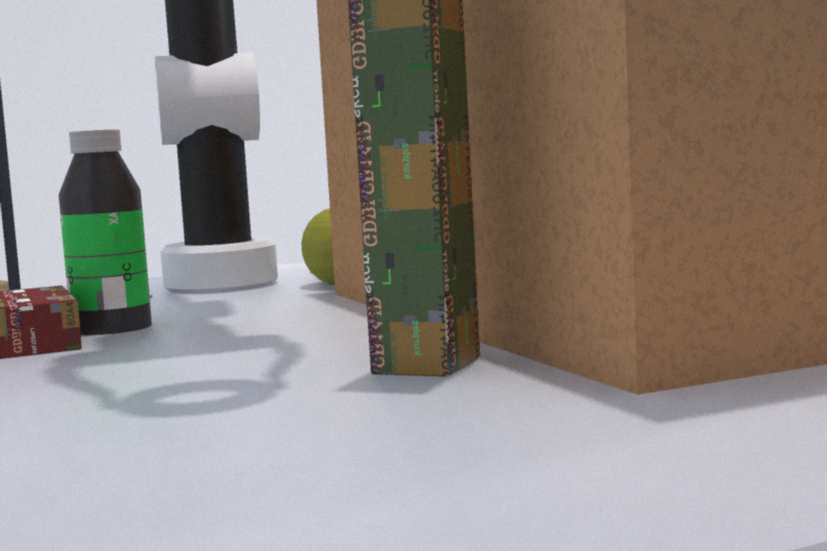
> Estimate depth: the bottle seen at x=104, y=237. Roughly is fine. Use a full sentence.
The range from the camera to the bottle seen at x=104, y=237 is 66 cm.
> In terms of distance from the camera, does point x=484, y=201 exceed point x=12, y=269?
No
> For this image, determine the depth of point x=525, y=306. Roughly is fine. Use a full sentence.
The camera sees point x=525, y=306 at a depth of 52 cm.
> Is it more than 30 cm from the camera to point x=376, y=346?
Yes
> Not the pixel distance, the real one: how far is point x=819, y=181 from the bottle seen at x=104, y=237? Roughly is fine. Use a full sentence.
Measured in 3D, the distance from point x=819, y=181 to the bottle seen at x=104, y=237 is 40 cm.
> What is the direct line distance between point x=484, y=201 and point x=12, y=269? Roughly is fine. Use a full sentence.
The actual distance between point x=484, y=201 and point x=12, y=269 is close to 166 cm.
